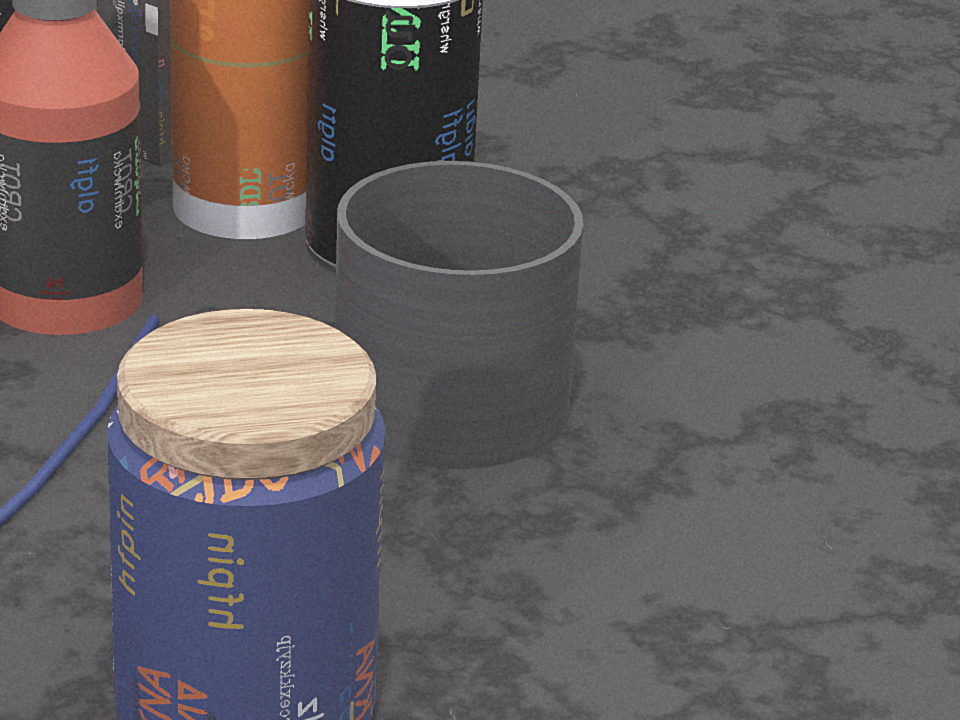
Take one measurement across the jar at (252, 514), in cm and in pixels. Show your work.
Physical span ≈ 7.7 cm
Opposite edges: (110, 514), (381, 514)
Span in the image = 381 − 110 = 271 px
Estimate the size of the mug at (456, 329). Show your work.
Physical span ≈ 11.5 cm
Opposite edges: (453, 468), (461, 161)
Span in the image = √((461 − 453)² + (468 − 161)²) = 307 px
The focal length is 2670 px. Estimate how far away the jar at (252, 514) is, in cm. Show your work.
Distance = focal length × physical span / span in the image = 2670 × 7.7 / 271 = 75.9 cm
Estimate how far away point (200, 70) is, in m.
1.037
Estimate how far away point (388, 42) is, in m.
0.990
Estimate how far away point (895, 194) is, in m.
1.133
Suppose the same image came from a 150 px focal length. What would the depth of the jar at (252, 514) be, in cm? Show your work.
Distance = focal length × physical span / span in the image = 150 × 7.7 / 271 = 4.3 cm
